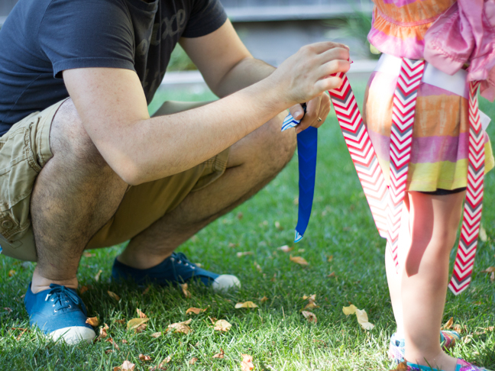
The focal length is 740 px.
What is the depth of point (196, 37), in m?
1.785
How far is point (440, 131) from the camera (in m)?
1.272
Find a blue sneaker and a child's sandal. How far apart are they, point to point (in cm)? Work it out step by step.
Blue sneaker: at (174, 274), depth ~ 179.0 cm
Child's sandal: at (401, 349), depth ~ 137.4 cm
Gap in the image plane ~ 46.8 cm
Depth gap = 179.0 - 137.4 = 41.6 cm
Distance = sqrt(gap in the image plane**2 + depth gap**2) = sqrt(46.8**2 + 41.6**2) = 62.6 cm
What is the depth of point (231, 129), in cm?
135.1
